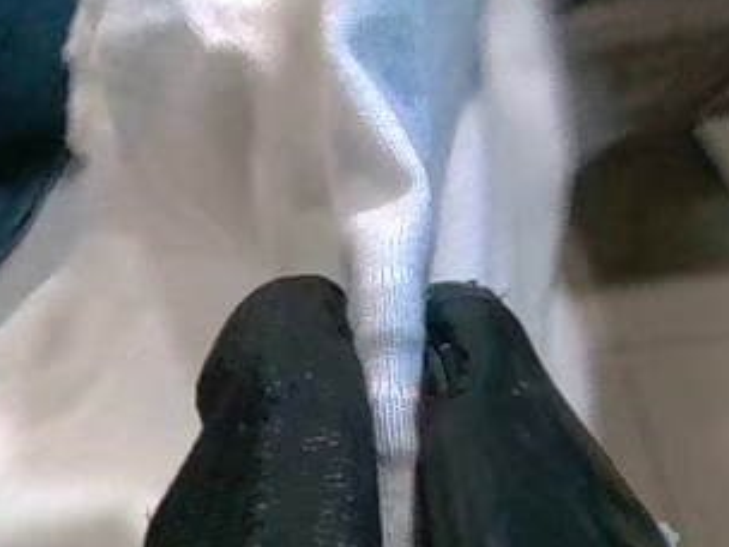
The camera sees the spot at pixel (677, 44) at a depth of 36.4 in.
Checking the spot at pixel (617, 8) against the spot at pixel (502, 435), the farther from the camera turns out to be the spot at pixel (617, 8).
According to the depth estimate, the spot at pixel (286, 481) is 2.5 in from the camera.
